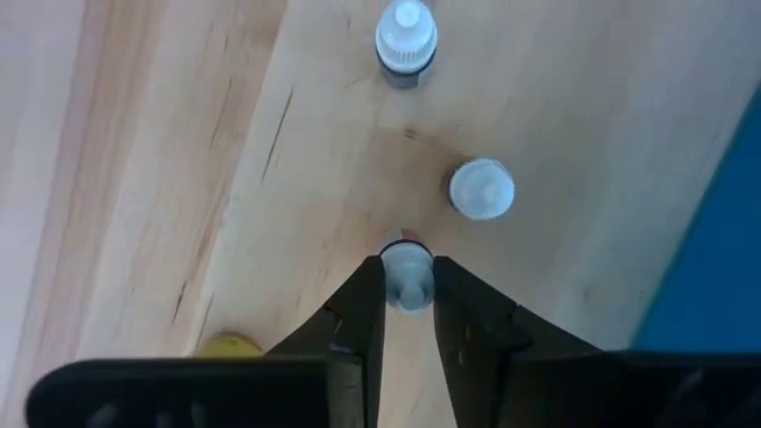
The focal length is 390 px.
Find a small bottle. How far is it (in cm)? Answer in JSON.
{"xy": [406, 30], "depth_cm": 10.1}
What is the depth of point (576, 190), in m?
0.14
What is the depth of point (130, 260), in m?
0.16
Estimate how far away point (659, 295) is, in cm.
14.2
